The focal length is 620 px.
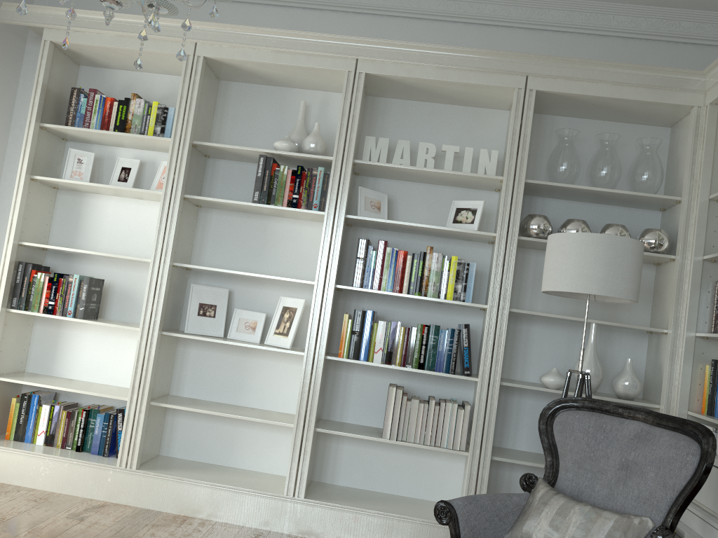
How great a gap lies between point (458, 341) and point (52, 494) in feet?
8.01

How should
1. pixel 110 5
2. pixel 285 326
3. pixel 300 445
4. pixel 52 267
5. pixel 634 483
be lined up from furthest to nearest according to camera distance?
pixel 52 267 > pixel 285 326 > pixel 300 445 > pixel 634 483 > pixel 110 5

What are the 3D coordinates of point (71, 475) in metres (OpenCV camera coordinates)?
(-1.64, 1.17, 3.53)

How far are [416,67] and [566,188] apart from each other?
3.62 feet

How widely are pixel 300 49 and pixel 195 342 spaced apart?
1.91 m

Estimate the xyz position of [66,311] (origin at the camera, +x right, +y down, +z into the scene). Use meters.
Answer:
(-1.76, 0.25, 3.73)

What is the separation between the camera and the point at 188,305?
3746 millimetres

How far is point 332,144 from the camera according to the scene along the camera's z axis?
13.0 ft

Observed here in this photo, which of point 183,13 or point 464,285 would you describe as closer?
point 464,285

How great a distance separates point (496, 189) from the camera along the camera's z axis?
378cm

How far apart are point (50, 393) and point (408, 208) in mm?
2517

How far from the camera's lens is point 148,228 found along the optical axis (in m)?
4.02

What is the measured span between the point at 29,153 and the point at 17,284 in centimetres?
79

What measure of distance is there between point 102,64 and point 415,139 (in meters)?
2.12

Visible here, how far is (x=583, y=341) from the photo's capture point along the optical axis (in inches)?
114

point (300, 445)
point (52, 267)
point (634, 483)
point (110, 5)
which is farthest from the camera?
point (52, 267)

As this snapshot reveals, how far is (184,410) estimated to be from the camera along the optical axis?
3901 millimetres

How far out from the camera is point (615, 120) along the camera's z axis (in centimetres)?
379

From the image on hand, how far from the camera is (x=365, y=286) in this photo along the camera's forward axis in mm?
3572

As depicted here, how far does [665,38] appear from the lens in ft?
12.5

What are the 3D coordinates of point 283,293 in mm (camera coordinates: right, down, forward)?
(-474, 152, 3909)

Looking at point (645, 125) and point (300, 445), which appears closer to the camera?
point (300, 445)
